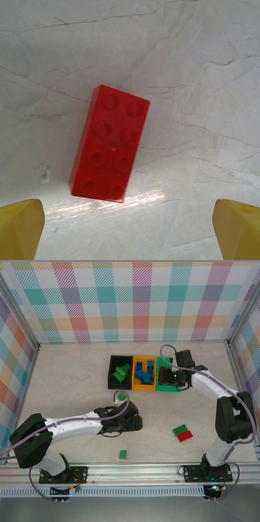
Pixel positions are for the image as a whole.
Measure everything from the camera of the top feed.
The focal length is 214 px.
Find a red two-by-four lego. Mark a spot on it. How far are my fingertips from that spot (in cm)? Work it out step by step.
Where the fingertips would meet: at (128, 211), depth ≈ 9.3 cm
Red two-by-four lego: at (109, 142), depth ≈ 12.0 cm
Forward = object depth - fingertip depth = 12.0 - 9.3 = 2.7 cm
Right of the fingertips ≈ -1.0 cm
Down from the fingertips ≈ -2.9 cm
Straight-line distance = √(forward² + right² + down²) = √(2.7² + (-1.0)² + (-2.9)²) = 4.1 cm
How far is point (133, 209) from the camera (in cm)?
15.0
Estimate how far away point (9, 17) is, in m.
0.115
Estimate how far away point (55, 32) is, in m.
0.124
